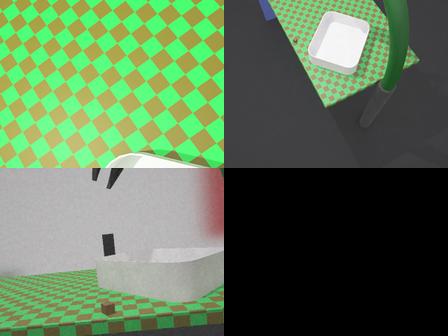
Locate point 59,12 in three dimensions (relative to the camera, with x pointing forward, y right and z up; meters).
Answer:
(0.531, -0.103, 0.139)

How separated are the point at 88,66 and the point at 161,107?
0.152 metres

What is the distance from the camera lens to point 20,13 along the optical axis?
54.8 cm

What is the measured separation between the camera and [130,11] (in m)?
0.502

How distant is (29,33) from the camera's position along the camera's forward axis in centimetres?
53.3

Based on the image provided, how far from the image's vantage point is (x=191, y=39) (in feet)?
1.537

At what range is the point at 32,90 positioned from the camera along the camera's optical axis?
0.506m

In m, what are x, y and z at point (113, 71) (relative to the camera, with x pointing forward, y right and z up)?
(0.483, 0.002, 0.022)

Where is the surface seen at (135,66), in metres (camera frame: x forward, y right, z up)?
(0.477, 0.042, 0.031)

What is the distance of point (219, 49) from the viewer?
455 millimetres

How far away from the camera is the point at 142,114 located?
0.456 metres

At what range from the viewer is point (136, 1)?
1.654 feet

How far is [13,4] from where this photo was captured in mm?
556
